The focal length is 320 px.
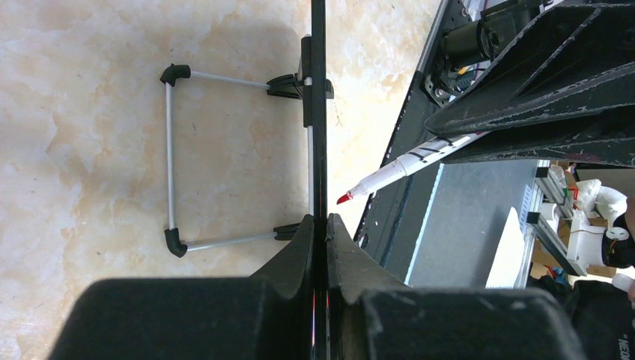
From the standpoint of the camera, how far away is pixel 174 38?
0.269 m

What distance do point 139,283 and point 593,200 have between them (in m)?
3.705

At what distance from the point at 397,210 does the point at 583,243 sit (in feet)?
2.655

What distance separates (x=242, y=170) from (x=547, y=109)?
9.78 inches

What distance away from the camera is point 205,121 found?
0.286 m

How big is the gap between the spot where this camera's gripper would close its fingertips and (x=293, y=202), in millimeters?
201

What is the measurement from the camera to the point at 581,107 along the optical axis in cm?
11.9

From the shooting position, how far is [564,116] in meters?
0.123

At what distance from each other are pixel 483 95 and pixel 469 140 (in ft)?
0.071

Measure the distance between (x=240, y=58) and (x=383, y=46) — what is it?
218mm

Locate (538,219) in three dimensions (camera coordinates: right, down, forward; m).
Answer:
(0.516, 0.094, 0.766)

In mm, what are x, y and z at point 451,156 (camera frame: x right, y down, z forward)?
(61, -11, 154)

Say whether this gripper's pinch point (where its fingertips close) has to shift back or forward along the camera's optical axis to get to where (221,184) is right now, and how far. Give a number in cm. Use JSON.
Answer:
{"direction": "forward", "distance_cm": 14.7}

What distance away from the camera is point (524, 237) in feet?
2.466

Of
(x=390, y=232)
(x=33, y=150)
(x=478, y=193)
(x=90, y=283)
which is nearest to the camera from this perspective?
(x=33, y=150)

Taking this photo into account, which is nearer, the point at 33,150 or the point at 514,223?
the point at 33,150

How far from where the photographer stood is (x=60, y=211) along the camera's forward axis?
224mm

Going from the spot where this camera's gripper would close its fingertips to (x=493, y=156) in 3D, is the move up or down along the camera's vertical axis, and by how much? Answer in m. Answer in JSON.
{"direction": "up", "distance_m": 0.030}

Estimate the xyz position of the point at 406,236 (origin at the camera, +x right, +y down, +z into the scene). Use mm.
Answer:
(123, 83, 472)

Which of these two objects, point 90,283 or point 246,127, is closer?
point 90,283

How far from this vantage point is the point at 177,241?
0.269 m

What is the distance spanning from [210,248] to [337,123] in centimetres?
20.1

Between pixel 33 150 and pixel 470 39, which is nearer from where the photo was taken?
pixel 33 150

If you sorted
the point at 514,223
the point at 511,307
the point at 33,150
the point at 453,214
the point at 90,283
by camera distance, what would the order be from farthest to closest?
1. the point at 514,223
2. the point at 453,214
3. the point at 90,283
4. the point at 33,150
5. the point at 511,307

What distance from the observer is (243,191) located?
31.1cm

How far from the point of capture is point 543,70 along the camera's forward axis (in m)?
0.134

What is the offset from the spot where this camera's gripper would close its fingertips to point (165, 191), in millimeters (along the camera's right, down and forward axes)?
(-131, -10, 118)
